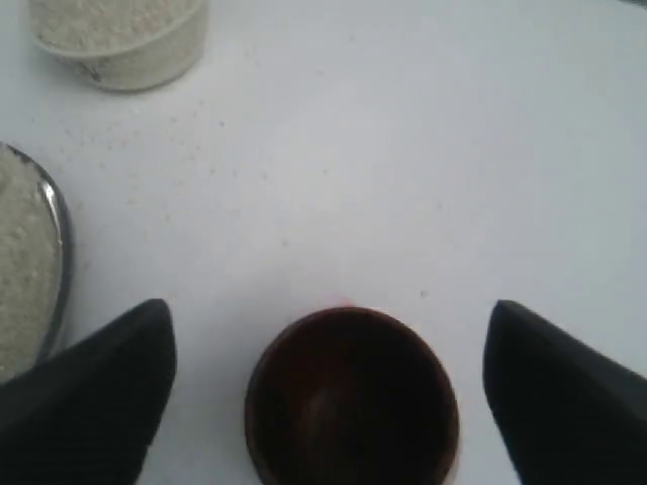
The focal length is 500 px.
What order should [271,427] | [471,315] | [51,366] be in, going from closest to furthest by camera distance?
[51,366] → [271,427] → [471,315]

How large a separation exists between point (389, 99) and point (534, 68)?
0.326 ft

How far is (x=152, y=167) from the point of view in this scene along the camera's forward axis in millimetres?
317

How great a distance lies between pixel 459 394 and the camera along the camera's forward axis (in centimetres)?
23.7

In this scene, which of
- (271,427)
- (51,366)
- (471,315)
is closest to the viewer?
(51,366)

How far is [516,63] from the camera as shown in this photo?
34.0 centimetres

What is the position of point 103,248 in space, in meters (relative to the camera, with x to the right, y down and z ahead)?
(-0.127, 0.015, 0.290)

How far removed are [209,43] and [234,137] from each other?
96 millimetres

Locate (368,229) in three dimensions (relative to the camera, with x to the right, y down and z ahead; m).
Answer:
(0.026, 0.004, 0.285)

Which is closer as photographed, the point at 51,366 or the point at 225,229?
the point at 51,366

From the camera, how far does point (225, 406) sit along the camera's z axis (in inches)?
9.53

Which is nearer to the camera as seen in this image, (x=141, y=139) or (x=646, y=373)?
(x=646, y=373)

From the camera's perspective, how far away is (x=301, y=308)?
0.865 feet

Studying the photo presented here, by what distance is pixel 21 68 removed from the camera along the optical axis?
377 millimetres

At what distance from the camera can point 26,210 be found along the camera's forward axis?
0.261 m

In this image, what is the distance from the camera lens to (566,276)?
26.1 cm

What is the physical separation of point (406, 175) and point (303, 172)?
0.063m

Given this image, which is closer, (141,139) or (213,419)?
(213,419)

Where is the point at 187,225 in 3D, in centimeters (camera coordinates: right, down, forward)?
(-8.0, 0.2, 29.4)

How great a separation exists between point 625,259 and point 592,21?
187 millimetres

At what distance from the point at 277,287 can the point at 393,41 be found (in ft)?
0.665

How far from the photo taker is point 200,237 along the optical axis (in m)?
0.289

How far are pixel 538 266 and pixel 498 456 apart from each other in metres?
0.098
